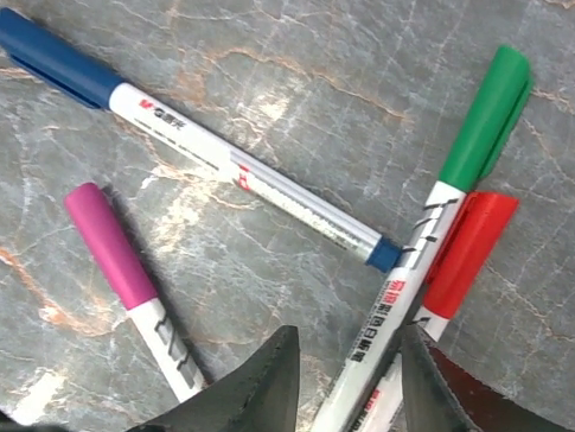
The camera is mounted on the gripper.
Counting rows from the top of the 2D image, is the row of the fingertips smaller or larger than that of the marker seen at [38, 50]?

larger

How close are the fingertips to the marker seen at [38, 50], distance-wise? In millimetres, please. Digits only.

128

